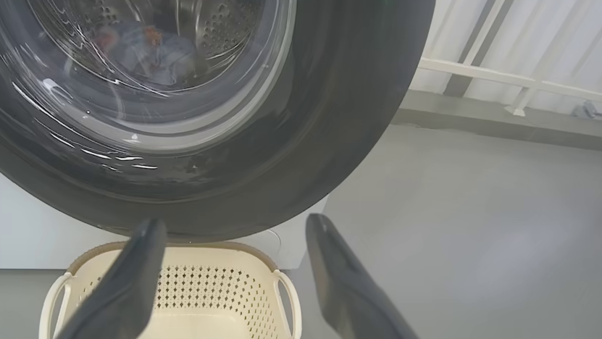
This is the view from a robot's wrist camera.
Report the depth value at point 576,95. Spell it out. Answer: One hundred sixty-three centimetres
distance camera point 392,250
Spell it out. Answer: Seventy-nine centimetres
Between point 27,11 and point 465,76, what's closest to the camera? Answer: Point 27,11
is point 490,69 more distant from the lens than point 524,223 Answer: Yes
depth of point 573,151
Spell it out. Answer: One hundred sixty centimetres
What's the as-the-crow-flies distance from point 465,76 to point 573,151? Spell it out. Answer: Fifty-three centimetres
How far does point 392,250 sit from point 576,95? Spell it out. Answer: One hundred thirty-six centimetres
